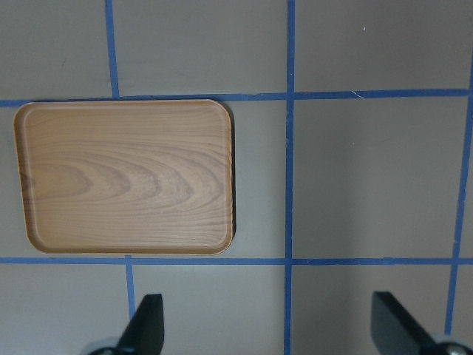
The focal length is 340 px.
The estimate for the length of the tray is thirty-two centimetres.
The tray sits fifty centimetres from the camera.
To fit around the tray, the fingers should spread twenty-three centimetres.
